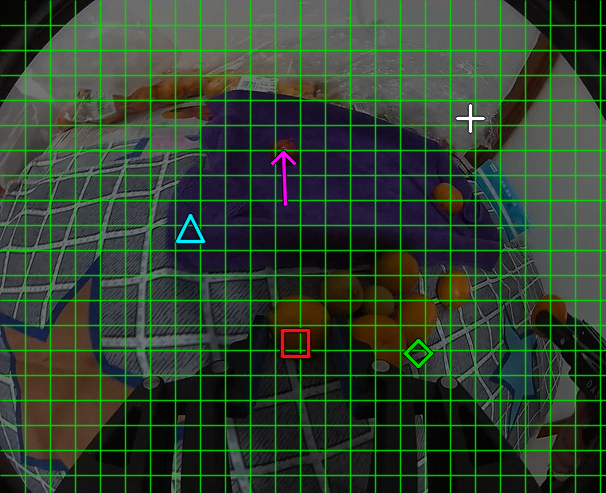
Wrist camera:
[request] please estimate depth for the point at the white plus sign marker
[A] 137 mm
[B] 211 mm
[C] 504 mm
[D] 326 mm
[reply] [D] 326 mm
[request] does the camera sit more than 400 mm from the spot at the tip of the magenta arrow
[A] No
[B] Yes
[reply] [A] No
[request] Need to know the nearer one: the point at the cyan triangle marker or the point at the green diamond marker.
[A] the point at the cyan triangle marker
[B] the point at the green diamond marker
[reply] [A] the point at the cyan triangle marker
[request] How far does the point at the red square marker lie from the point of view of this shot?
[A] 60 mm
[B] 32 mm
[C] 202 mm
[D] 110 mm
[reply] [D] 110 mm
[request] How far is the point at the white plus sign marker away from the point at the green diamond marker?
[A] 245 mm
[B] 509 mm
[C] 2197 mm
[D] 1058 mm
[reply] [B] 509 mm
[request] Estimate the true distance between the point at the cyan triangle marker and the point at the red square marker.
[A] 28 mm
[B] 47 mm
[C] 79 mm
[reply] [C] 79 mm
